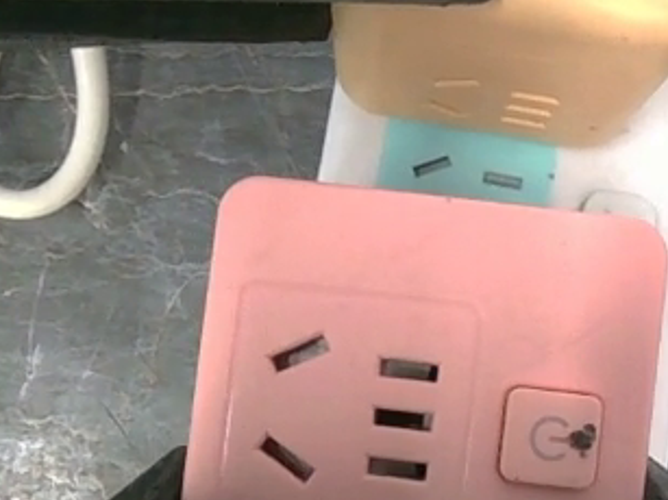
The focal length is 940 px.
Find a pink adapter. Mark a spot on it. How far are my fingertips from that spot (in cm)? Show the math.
Where the fingertips would meet: pixel (409, 467), depth ≈ 15.0 cm
Pink adapter: pixel (434, 327), depth ≈ 12.0 cm
Forward = object depth - fingertip depth = 12.0 - 15.0 = -3.0 cm
Right of the fingertips ≈ 0.3 cm
Down from the fingertips ≈ -2.1 cm
Distance = √(forward² + right² + down²) = √((-3.0)² + 0.3² + (-2.1)²) = 3.7 cm
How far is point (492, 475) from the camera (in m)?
0.12
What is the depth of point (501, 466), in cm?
11.8
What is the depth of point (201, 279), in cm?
21.3
